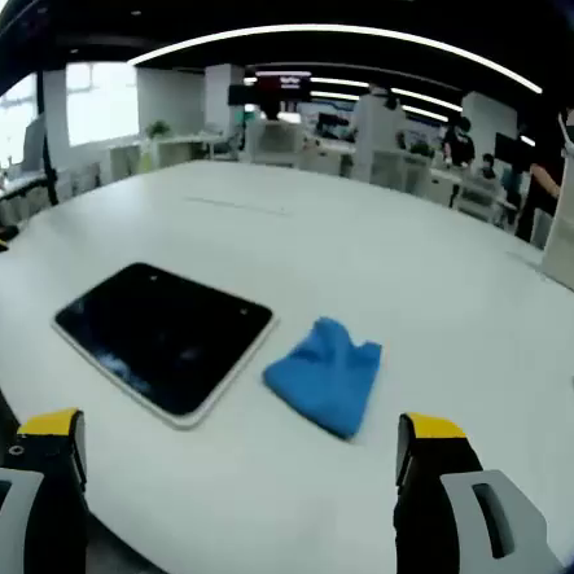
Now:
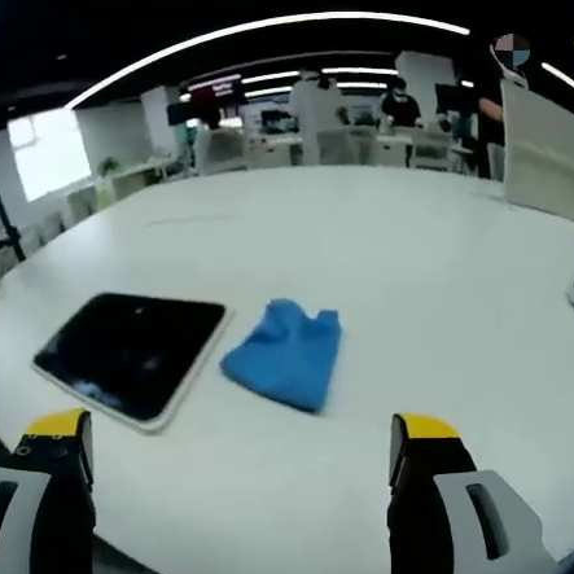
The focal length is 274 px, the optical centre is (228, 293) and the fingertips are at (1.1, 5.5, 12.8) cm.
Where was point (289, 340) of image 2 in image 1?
[334, 363]
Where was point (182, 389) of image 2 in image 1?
[219, 389]
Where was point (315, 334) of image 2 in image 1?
[358, 363]
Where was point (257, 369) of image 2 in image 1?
[298, 386]
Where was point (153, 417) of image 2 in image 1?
[186, 414]
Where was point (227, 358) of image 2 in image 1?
[270, 368]
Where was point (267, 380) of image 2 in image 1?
[307, 399]
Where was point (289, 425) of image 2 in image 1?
[321, 448]
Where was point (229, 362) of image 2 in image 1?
[272, 372]
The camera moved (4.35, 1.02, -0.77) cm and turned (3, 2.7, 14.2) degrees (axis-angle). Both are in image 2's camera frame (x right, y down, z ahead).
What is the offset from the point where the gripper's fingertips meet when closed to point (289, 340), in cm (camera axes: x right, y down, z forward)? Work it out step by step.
Match in image 1: (334, 363)
Lens distortion: too large to triangulate
Depth ≈ 23.0 cm
Right of the camera ≈ 5.2 cm
Down from the camera ≈ 4.1 cm
Offset = (right, down, depth) − fingertips = (5.2, 4.1, 23.0) − (1.1, 5.5, 12.8) = (4.1, -1.4, 10.2) cm
If I closed now, would that point be between the fingertips? no
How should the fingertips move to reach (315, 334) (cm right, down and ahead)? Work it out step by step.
Match in image 1: (358, 363)
Lens distortion: too large to triangulate
Depth ≈ 22.9 cm
Right of the camera ≈ 7.6 cm
Down from the camera ≈ 3.6 cm
Offset = (right, down, depth) − fingertips = (7.6, 3.6, 22.9) − (1.1, 5.5, 12.8) = (6.5, -1.9, 10.1) cm
If I closed now, would that point be between the fingertips? no
